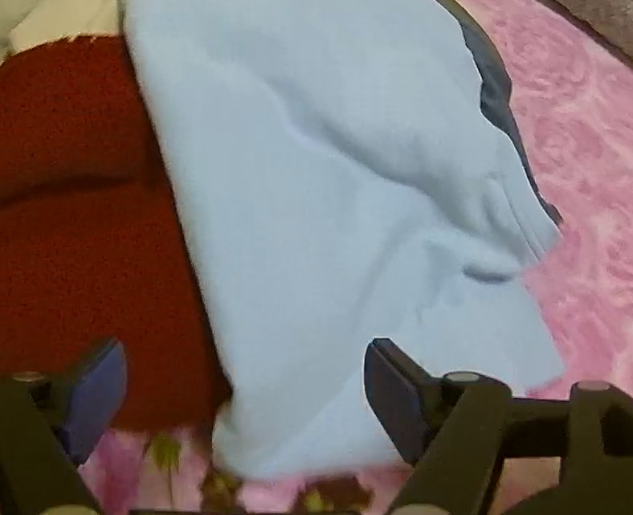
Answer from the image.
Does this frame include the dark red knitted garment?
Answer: yep
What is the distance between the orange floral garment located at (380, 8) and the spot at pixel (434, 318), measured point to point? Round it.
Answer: I can't answer that: there isn't an orange floral garment in the photo.
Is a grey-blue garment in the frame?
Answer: yep
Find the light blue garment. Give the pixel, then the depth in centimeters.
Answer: (322, 173), 34 cm
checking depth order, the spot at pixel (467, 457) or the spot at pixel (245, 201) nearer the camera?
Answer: the spot at pixel (467, 457)
